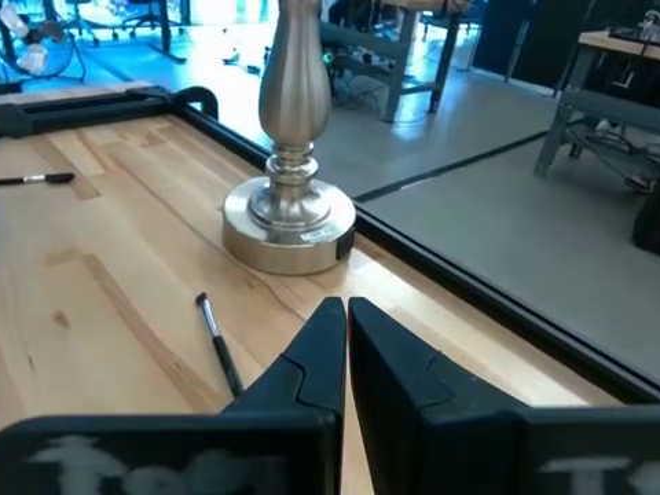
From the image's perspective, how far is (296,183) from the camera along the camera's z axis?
39.0cm

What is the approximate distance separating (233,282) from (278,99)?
15.4 centimetres

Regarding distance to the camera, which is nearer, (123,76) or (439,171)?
(439,171)

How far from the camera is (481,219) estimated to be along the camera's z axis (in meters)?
2.255

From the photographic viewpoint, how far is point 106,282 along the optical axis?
1.173ft

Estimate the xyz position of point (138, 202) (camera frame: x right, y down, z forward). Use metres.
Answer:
(-0.203, -0.047, 0.463)

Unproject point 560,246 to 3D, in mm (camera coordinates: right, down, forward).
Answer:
(1071, -4, 2126)

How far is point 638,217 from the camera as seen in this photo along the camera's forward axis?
2.254 m

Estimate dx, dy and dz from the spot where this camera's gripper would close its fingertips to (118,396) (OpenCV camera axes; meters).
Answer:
(-0.138, 0.076, 0.164)

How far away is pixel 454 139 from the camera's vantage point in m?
3.148

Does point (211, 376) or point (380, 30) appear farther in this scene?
point (380, 30)

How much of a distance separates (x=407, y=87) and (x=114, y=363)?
337.4 centimetres

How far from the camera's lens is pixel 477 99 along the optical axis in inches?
160.30

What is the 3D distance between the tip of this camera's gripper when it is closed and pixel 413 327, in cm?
26.2

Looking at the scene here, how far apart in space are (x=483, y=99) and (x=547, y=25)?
0.887 m

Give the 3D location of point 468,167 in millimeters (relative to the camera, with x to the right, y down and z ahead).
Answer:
(845, -495, 2782)

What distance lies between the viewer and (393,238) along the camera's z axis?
0.436m

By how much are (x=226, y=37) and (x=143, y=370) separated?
4888 millimetres

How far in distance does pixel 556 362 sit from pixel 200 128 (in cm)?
53.4

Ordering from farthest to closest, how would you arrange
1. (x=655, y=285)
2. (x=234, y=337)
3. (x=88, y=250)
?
1. (x=655, y=285)
2. (x=88, y=250)
3. (x=234, y=337)

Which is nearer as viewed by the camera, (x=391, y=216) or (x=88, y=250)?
(x=88, y=250)

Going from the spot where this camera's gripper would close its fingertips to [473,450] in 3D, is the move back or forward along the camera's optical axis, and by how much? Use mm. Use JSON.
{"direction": "back", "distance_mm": 63}

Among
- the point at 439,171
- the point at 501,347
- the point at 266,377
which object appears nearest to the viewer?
the point at 266,377

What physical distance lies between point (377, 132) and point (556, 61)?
2.200 meters

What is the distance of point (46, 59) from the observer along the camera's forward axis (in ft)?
10.175

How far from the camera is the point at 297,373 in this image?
0.225 feet

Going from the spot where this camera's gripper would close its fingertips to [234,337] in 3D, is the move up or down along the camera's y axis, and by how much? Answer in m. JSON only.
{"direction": "down", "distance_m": 0.049}
